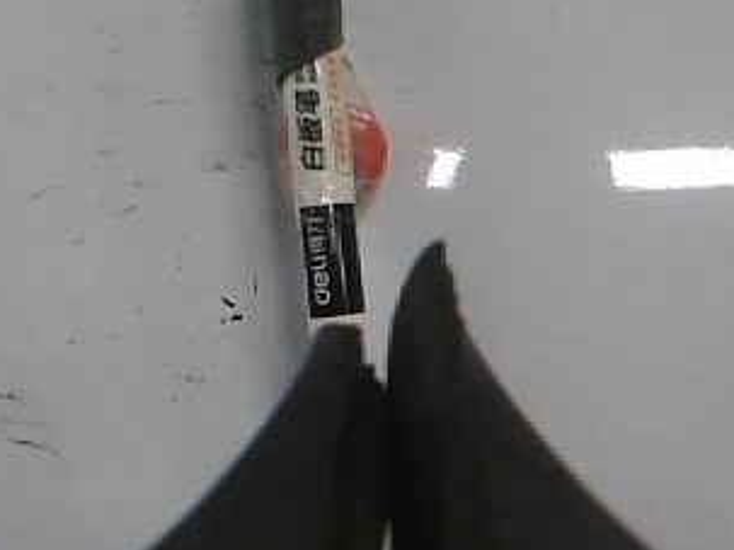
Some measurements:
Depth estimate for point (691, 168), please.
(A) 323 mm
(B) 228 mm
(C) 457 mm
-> A
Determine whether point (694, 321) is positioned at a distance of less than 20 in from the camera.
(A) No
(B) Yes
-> B
